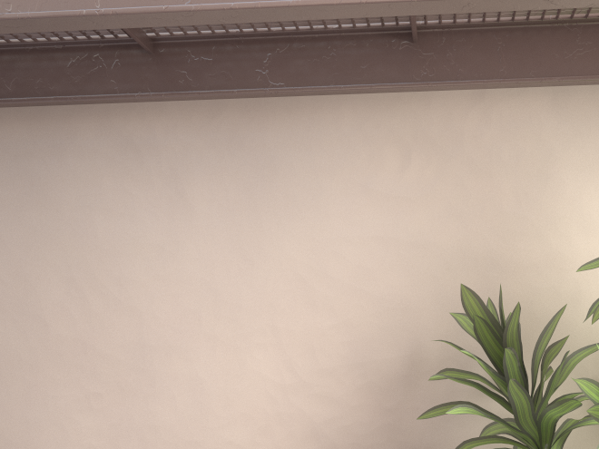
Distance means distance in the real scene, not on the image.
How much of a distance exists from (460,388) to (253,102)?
1172 millimetres

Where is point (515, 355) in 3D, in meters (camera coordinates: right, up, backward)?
(0.59, -0.35, -2.19)

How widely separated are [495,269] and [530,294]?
0.47 ft

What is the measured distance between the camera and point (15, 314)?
2964 millimetres

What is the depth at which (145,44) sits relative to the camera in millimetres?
2898

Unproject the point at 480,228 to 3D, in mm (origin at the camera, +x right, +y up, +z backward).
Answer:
(594, -9, -2725)

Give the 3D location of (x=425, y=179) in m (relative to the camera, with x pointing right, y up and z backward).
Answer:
(0.41, 0.15, -2.78)

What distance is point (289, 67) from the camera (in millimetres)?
2883

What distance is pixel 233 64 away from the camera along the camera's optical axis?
2918mm

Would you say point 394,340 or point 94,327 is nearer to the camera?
point 394,340

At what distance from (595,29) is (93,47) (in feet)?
5.39

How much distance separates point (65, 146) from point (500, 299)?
1.56 meters

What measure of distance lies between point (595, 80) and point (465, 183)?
1.68ft

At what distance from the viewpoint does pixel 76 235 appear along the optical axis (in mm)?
2960

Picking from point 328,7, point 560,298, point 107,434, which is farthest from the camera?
point 107,434

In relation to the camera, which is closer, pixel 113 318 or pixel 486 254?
pixel 486 254

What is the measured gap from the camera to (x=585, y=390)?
198cm

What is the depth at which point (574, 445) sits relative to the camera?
8.45 ft

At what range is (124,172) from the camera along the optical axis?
2.96 metres

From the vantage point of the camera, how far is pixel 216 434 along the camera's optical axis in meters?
2.79

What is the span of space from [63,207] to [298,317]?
34.9 inches

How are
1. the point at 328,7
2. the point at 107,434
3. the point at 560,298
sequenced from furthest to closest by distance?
the point at 107,434 > the point at 560,298 > the point at 328,7
